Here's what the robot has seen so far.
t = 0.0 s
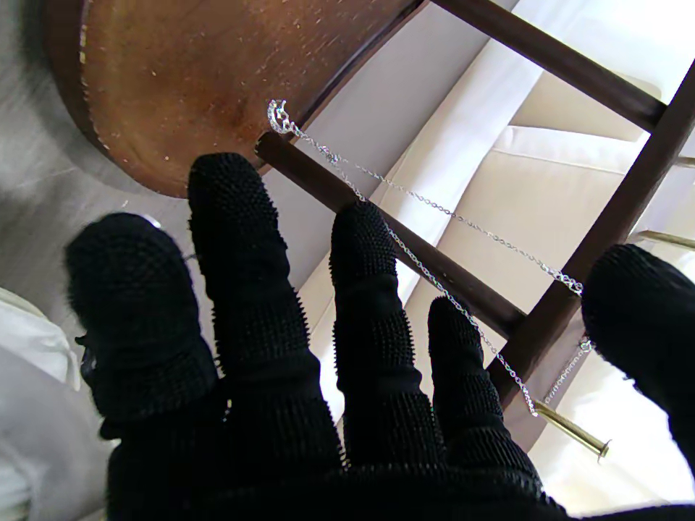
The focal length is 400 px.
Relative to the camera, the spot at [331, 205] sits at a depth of 185 millimetres.
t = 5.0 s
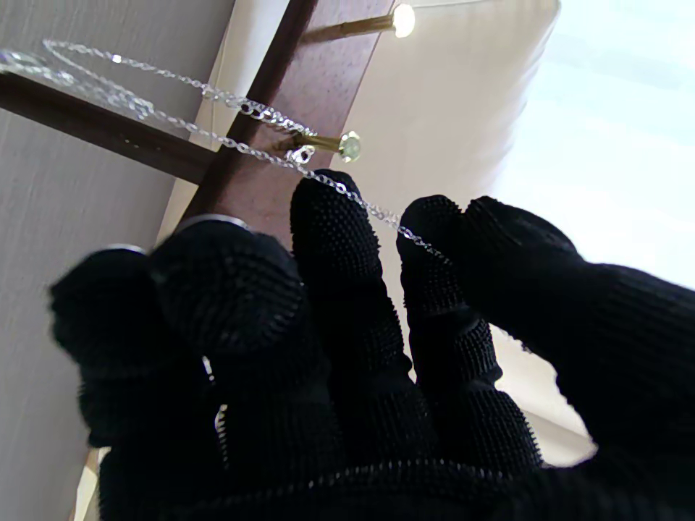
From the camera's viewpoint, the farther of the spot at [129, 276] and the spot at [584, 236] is the spot at [584, 236].
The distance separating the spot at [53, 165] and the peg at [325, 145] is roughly 223 millimetres.
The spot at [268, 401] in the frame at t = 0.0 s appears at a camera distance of 71 millimetres.
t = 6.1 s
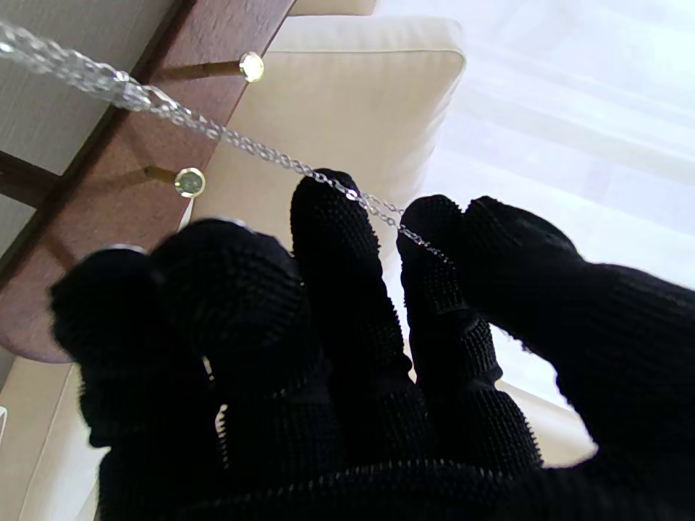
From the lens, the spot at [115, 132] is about 137 millimetres away.
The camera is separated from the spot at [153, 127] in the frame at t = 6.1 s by 147 millimetres.
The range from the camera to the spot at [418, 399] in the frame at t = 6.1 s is 94 millimetres.
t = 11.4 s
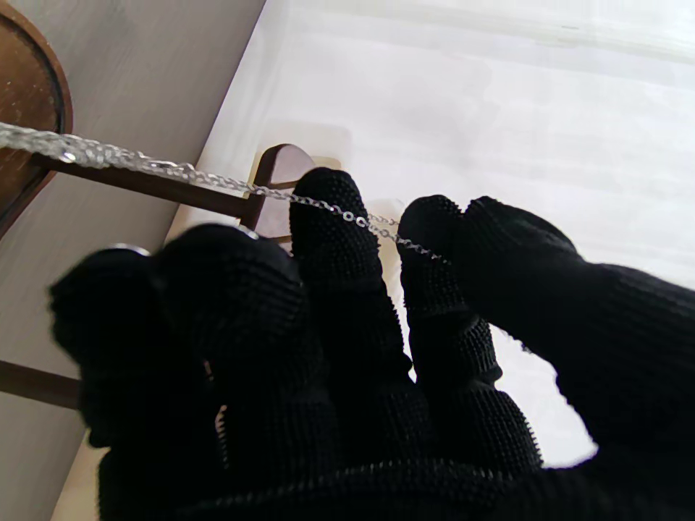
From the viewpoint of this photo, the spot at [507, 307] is 75 millimetres away.
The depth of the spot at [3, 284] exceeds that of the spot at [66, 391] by 70 millimetres.
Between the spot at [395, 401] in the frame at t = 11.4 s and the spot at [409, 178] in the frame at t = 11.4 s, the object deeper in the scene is the spot at [409, 178] in the frame at t = 11.4 s.
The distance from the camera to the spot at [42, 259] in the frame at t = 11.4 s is 315 millimetres.
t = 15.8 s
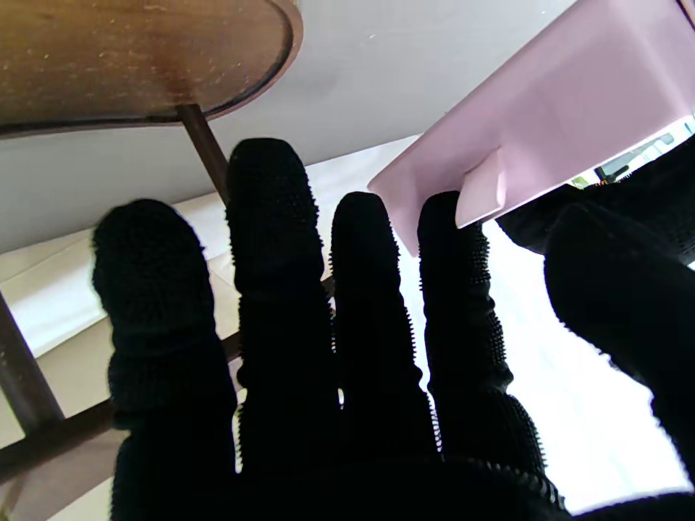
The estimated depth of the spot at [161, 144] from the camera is 309 millimetres.
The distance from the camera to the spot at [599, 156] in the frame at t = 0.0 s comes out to 382 millimetres.
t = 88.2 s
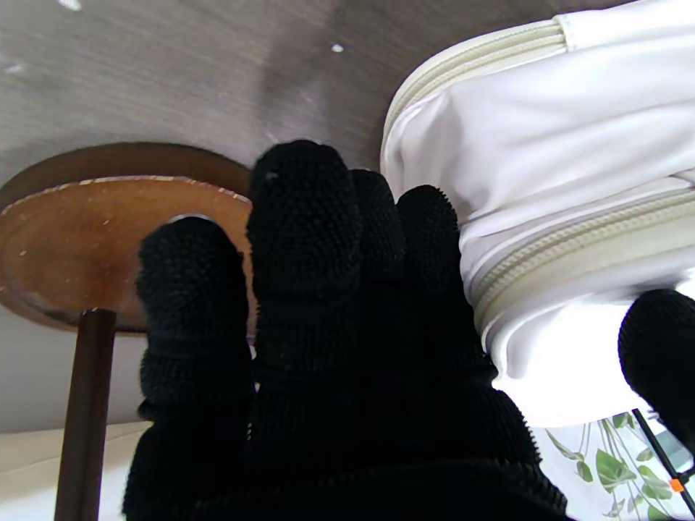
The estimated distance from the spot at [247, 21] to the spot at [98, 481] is 181 millimetres.
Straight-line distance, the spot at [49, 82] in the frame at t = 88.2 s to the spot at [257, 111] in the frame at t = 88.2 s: 56 millimetres.
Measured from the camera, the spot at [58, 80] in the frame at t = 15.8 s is 194 millimetres away.
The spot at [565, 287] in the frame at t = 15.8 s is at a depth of 70 millimetres.
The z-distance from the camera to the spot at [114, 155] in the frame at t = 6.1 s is 138 millimetres.
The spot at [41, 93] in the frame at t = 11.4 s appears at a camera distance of 271 millimetres.
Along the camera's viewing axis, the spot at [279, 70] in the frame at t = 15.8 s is 278 millimetres out.
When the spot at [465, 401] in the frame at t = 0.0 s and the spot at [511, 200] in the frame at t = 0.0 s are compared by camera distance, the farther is the spot at [511, 200] in the frame at t = 0.0 s.
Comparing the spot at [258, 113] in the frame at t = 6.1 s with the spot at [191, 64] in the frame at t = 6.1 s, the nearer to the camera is the spot at [191, 64] in the frame at t = 6.1 s.
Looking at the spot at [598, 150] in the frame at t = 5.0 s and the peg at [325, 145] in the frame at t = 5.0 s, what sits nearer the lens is the peg at [325, 145] in the frame at t = 5.0 s.
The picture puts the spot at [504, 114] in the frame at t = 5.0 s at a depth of 345 millimetres.
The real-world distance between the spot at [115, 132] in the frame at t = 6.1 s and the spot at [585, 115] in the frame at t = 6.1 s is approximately 384 millimetres.
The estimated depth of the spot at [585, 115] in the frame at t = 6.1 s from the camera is 358 millimetres.
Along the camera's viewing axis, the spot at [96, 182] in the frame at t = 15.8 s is 318 millimetres out.
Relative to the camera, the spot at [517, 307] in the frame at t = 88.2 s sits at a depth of 104 millimetres.
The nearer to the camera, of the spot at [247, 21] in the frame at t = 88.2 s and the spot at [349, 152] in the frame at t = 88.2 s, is the spot at [247, 21] in the frame at t = 88.2 s.
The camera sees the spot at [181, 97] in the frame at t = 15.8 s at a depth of 256 millimetres.
